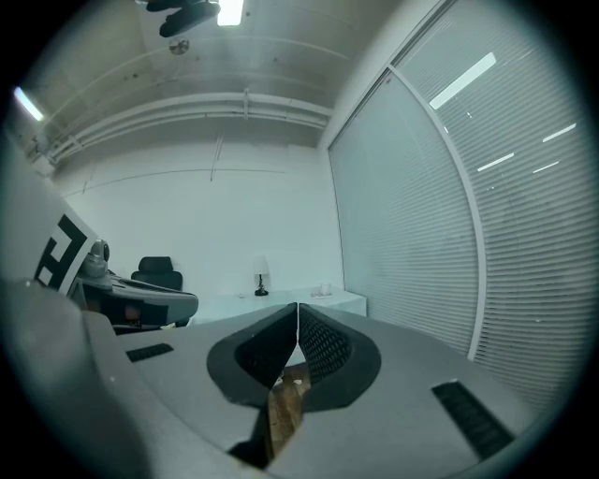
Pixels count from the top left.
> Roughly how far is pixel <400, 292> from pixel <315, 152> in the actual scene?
193.9 centimetres
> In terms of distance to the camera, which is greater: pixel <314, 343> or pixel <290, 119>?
pixel <290, 119>
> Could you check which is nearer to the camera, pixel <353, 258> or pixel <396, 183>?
pixel <396, 183>
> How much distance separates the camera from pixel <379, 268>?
92.2 centimetres
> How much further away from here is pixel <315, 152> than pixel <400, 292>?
108.3 centimetres
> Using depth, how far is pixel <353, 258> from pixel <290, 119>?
173.2 centimetres
